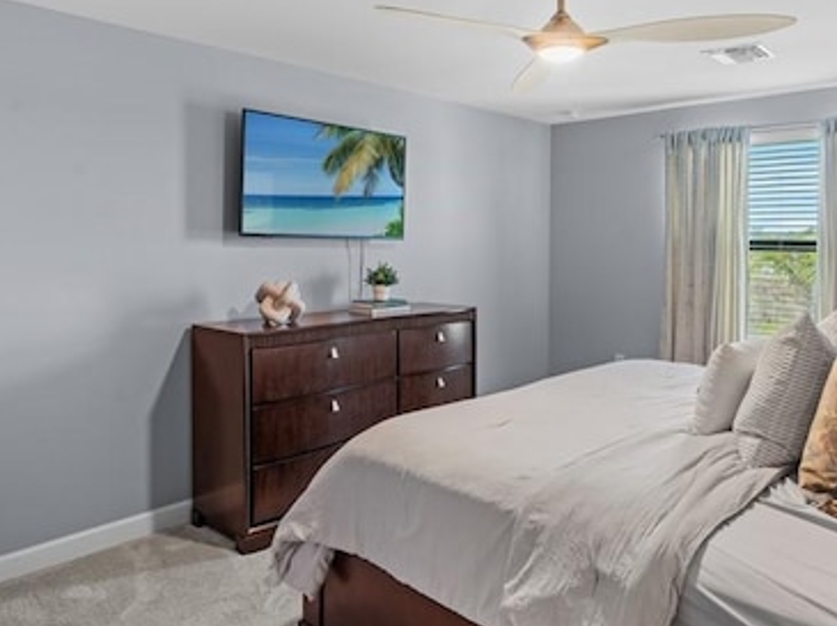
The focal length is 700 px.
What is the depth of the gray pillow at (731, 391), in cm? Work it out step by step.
Endpoints: (742, 340), (703, 434)
Actual size ≈ 31.6 cm
Size in pixels = √((742 − 703)² + (434 − 340)²) = 102 px
Depth = focal length × actual size / size in pixels = 700 × 31.6 / 102 = 216.9 cm
